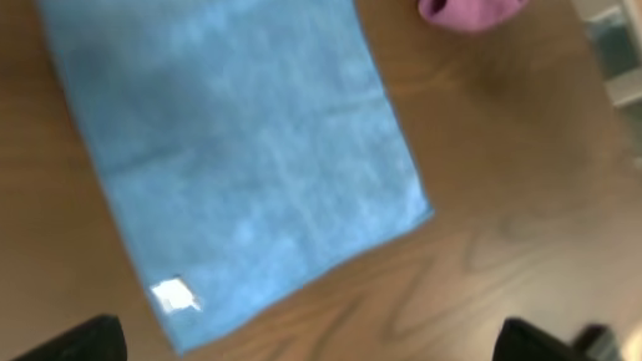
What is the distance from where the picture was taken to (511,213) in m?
0.542

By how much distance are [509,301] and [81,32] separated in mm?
527

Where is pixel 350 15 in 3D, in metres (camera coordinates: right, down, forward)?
(0.033, -0.186, 0.465)

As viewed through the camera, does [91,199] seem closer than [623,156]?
Yes

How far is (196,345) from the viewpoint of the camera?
29.4 cm

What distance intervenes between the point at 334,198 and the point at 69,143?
0.744 ft

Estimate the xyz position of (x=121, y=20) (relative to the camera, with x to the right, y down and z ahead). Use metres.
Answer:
(-0.161, -0.129, 0.323)

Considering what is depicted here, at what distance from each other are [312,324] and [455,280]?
193 millimetres

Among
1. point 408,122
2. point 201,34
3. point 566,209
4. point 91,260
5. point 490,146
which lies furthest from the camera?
point 566,209

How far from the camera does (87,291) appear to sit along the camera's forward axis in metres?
0.266

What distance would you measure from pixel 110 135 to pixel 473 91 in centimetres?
45.6

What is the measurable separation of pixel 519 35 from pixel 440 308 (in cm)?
47.3

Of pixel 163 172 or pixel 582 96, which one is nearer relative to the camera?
pixel 163 172

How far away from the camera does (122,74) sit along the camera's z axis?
31.3cm

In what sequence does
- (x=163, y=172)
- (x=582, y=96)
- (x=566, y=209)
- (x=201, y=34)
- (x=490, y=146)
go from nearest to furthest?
(x=163, y=172) → (x=201, y=34) → (x=490, y=146) → (x=566, y=209) → (x=582, y=96)

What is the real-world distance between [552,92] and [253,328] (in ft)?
2.035

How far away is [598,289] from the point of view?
2.025 ft

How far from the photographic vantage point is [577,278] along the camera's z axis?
59.3 cm

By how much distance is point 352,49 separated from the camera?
0.454 meters

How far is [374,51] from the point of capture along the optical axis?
1.554 feet

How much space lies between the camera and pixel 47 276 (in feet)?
0.840

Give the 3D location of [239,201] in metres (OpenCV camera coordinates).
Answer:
(-0.069, 0.018, 0.340)
